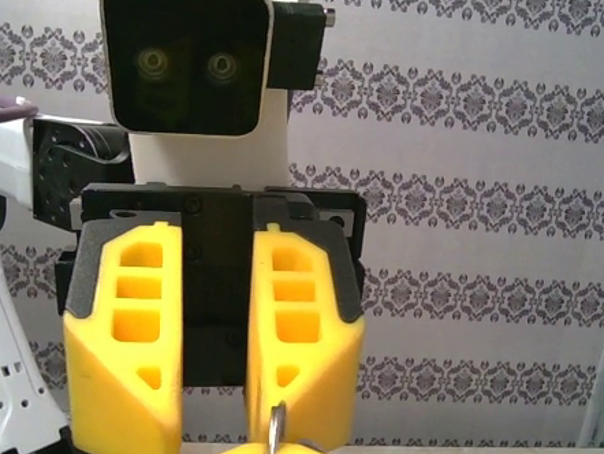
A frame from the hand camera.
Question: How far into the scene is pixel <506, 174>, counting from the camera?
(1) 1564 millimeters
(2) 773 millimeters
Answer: 2

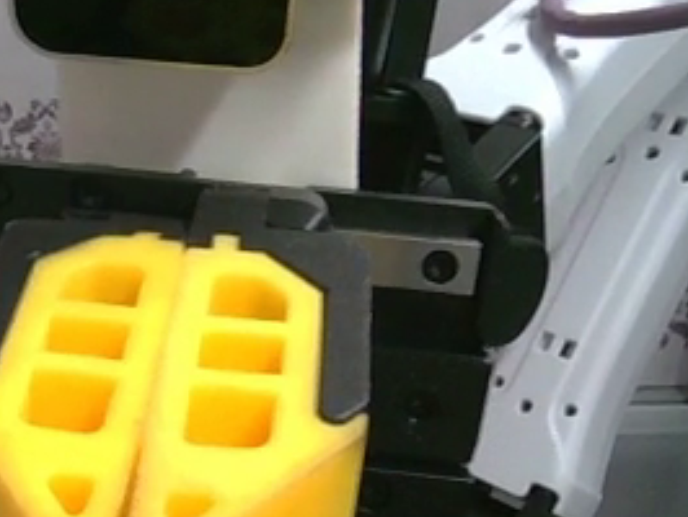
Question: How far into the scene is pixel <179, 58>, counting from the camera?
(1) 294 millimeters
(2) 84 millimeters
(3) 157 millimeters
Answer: 3

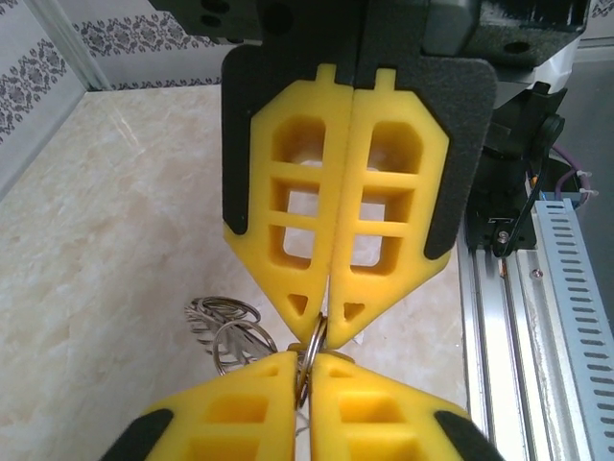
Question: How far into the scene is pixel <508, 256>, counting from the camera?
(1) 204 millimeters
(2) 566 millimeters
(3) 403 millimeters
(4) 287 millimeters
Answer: 3

